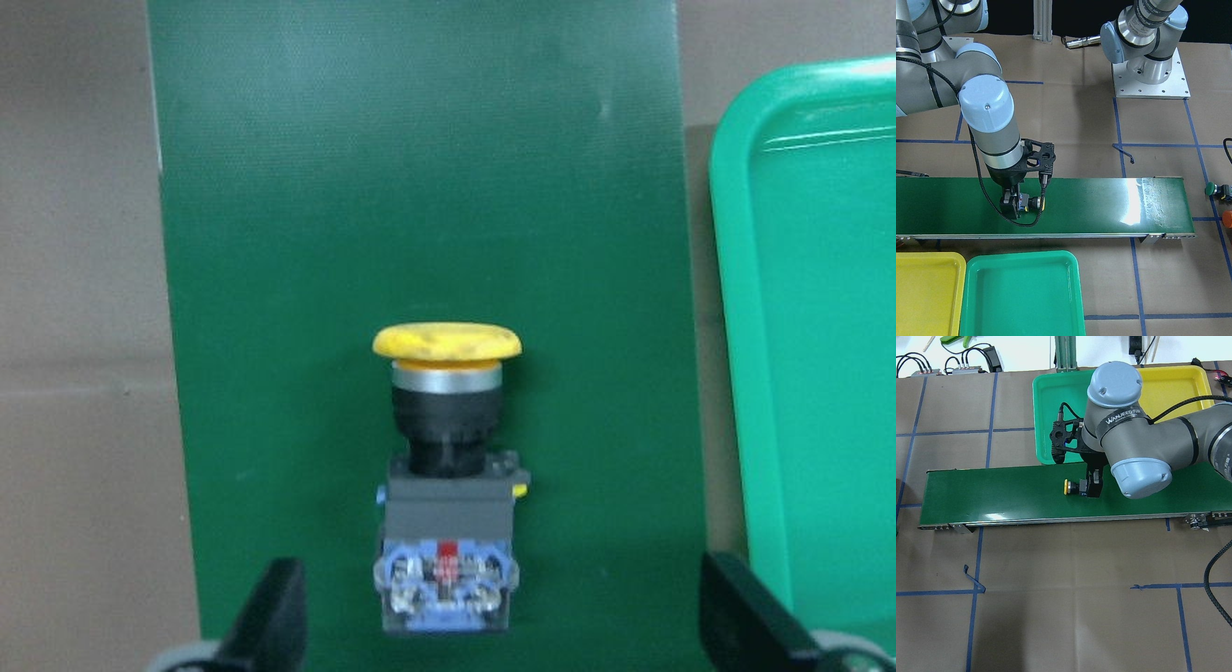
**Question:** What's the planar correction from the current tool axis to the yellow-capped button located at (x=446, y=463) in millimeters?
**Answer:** left by 13, up by 26

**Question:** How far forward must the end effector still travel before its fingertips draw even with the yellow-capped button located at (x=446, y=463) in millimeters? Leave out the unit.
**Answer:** 8

